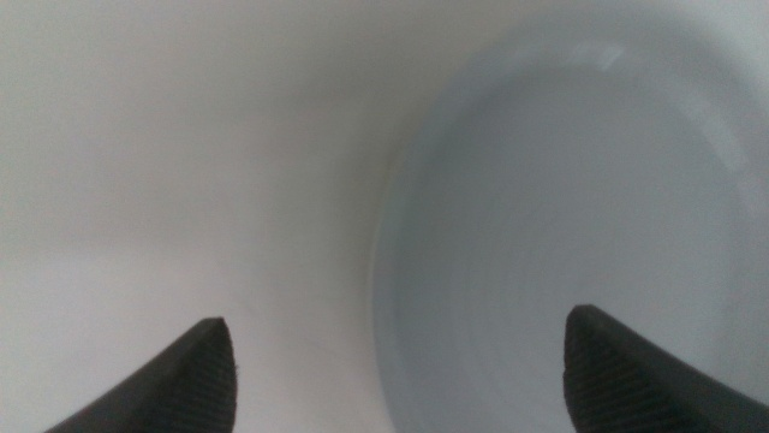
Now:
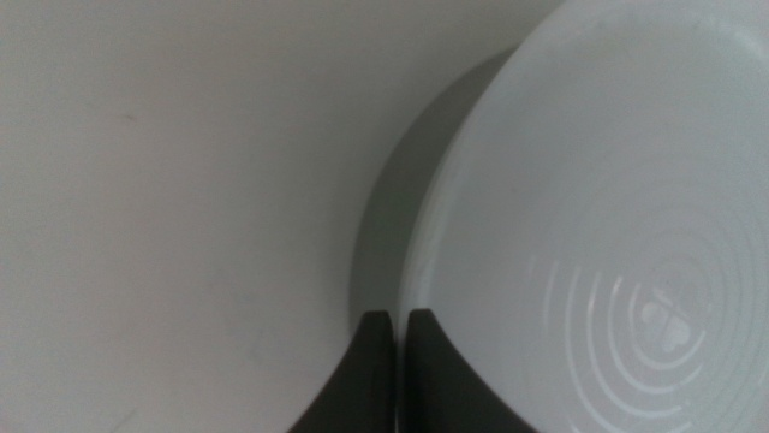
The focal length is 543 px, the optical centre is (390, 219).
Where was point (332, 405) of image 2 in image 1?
on the gripper
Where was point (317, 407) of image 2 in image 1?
on the gripper
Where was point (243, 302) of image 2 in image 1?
[264, 239]
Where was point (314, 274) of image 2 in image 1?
[346, 225]
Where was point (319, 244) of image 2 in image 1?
[356, 193]
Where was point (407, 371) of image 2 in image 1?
on the gripper
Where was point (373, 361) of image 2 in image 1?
on the gripper
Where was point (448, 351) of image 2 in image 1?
on the gripper
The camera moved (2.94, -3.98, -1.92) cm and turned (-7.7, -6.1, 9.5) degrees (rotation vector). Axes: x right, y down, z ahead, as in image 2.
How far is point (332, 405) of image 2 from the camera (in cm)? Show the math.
Match in image 1: it moves with the camera, so can't triangulate
Depth: about 8.0 cm
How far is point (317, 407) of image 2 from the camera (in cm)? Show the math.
Match in image 1: it moves with the camera, so can't triangulate
Depth: about 8.0 cm
